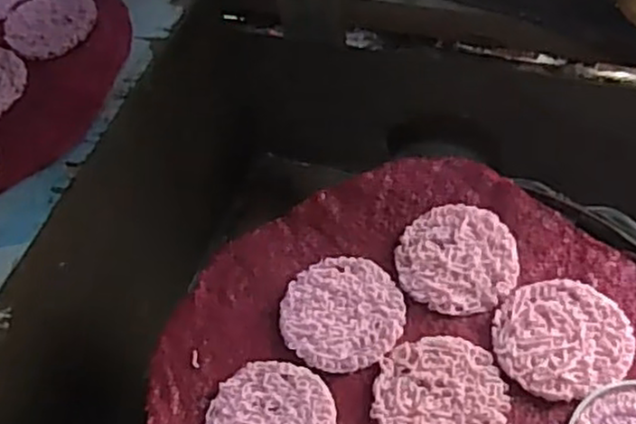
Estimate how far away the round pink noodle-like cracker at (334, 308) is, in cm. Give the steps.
Edges: (278, 315), (406, 315)
Actual size: about 8.4 cm
Apparent size = 406 - 278 = 128 px
Focal length: about 710 px
Depth = focal length * actual size / apparent size = 710 * 8.4 / 128 = 46.6 cm
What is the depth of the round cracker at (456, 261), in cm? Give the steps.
Edges: (393, 260), (519, 260)
Actual size: about 8.5 cm
Apparent size = 519 - 393 = 126 px
Depth = focal length * actual size / apparent size = 710 * 8.5 / 126 = 47.9 cm
